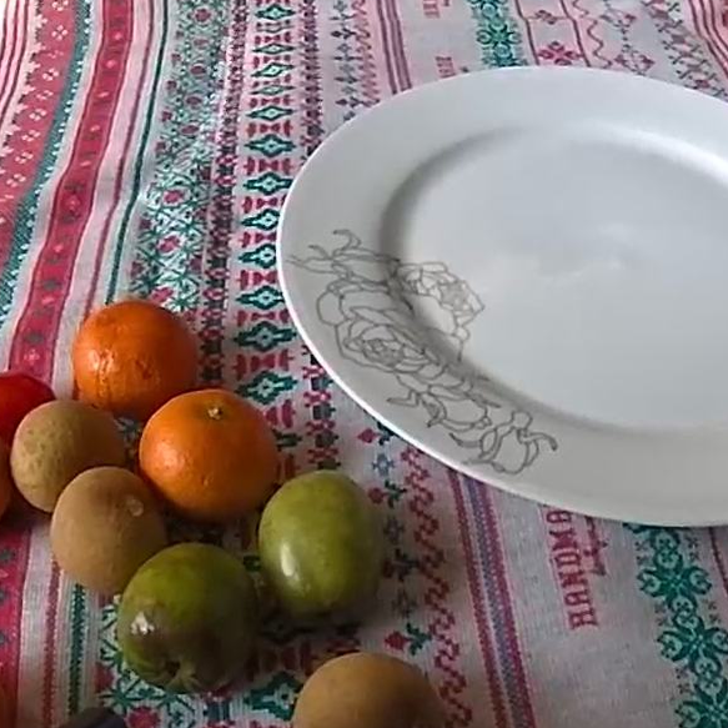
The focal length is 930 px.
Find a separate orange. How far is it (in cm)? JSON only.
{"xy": [204, 446], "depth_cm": 20.3}
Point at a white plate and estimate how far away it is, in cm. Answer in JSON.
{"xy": [600, 289], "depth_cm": 26.5}
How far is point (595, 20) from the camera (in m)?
0.358
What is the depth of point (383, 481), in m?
0.224
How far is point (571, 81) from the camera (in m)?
0.315
